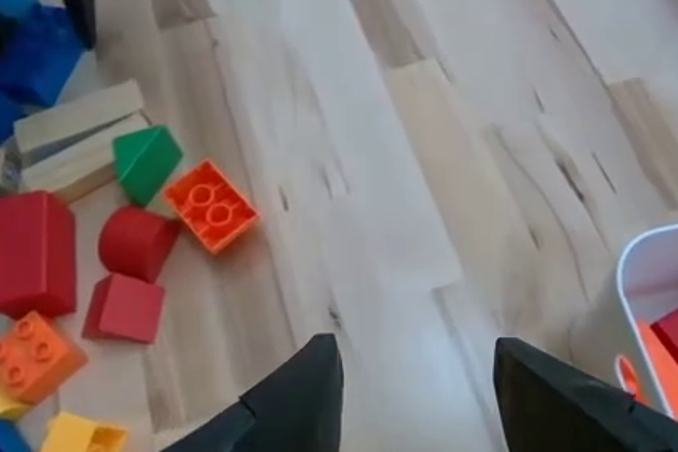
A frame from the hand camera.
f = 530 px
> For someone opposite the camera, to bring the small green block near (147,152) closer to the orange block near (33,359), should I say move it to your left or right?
right
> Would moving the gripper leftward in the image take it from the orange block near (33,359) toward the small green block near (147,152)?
no
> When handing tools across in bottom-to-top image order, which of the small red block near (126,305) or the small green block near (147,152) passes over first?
the small red block
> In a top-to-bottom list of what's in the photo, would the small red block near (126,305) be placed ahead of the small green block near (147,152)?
no
